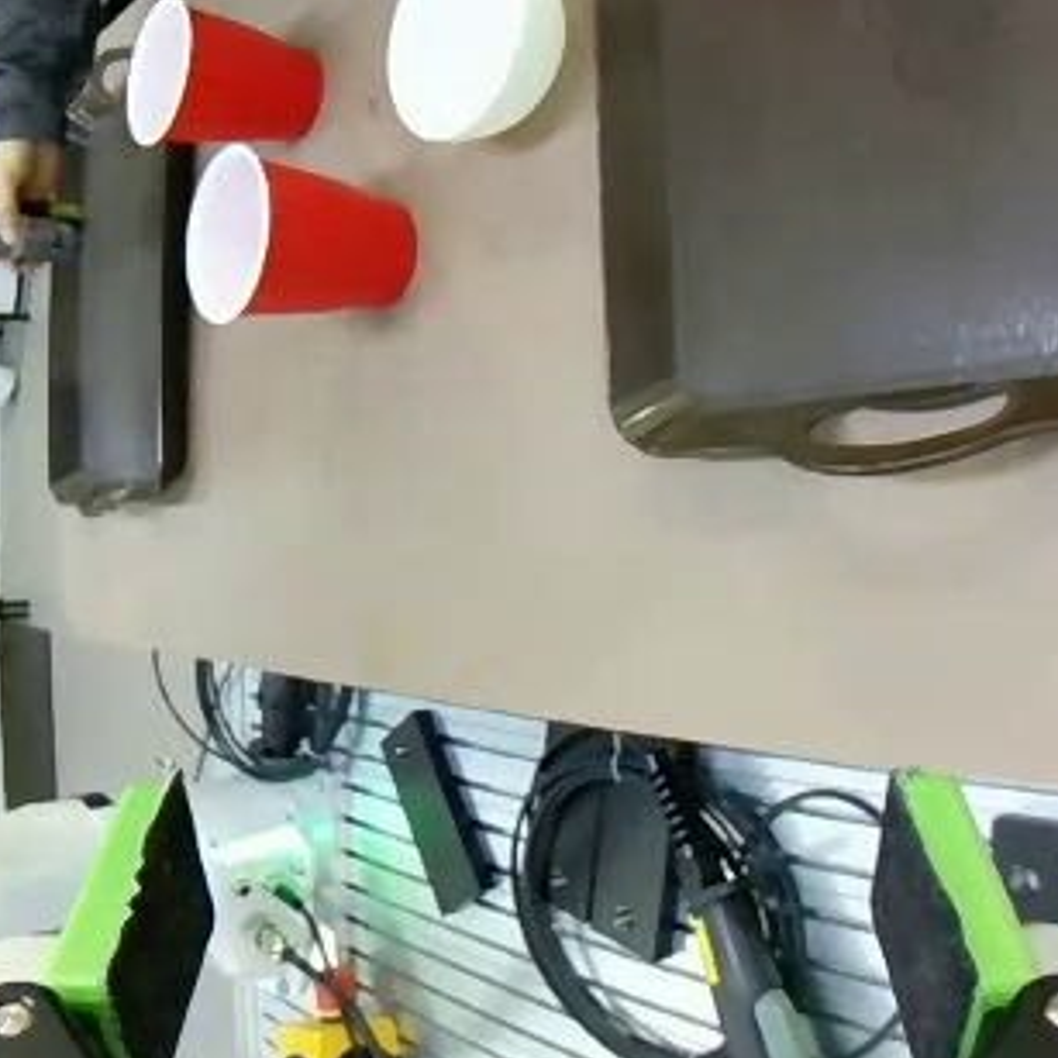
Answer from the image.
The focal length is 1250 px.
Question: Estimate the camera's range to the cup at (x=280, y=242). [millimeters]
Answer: ~640 millimeters

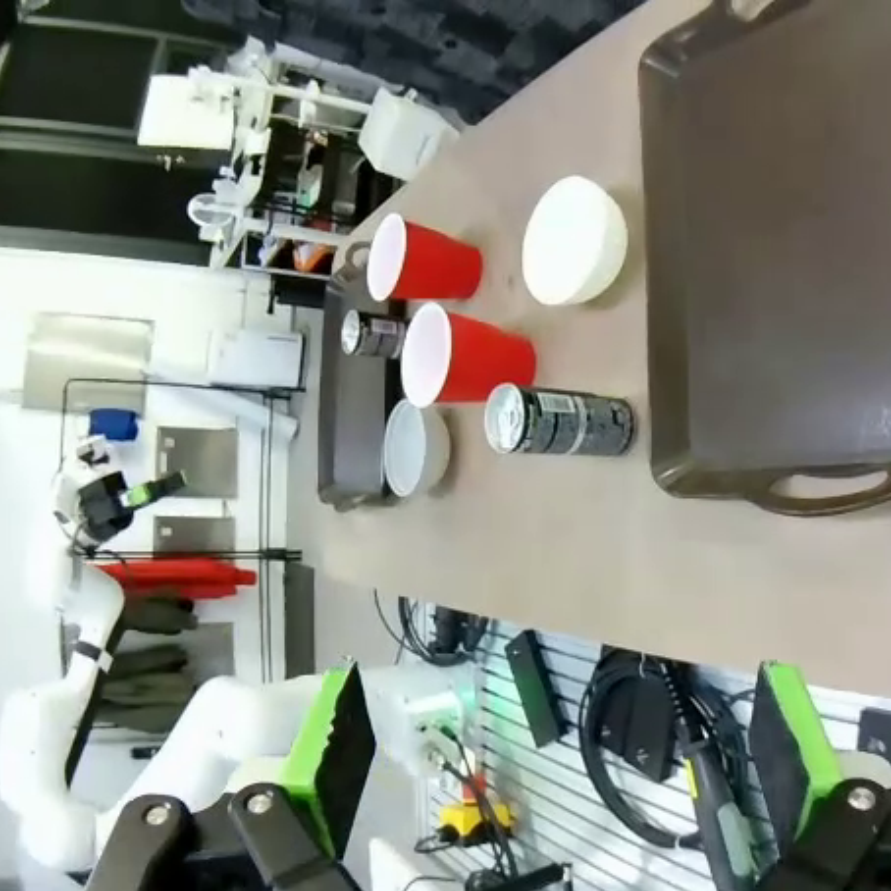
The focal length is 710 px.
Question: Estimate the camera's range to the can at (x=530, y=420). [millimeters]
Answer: ~514 millimeters

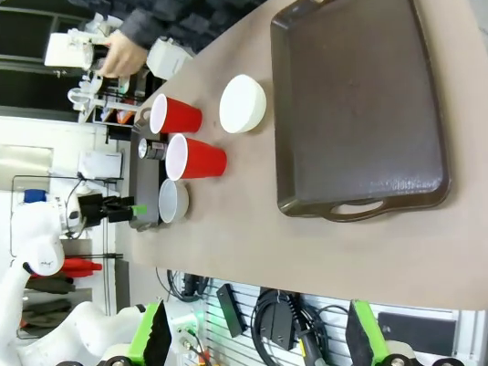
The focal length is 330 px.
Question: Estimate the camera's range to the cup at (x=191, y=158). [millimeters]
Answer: ~639 millimeters

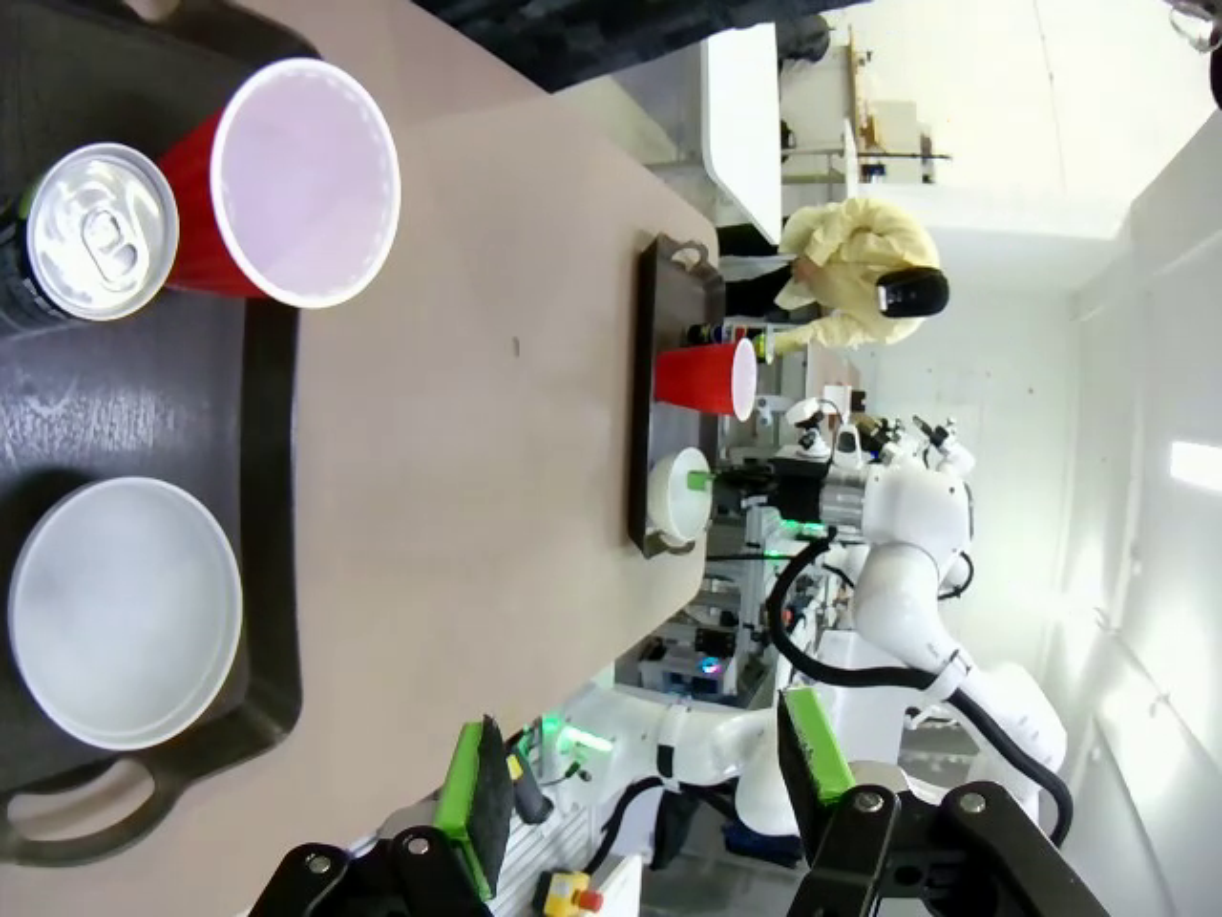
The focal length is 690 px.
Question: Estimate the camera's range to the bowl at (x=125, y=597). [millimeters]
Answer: ~268 millimeters

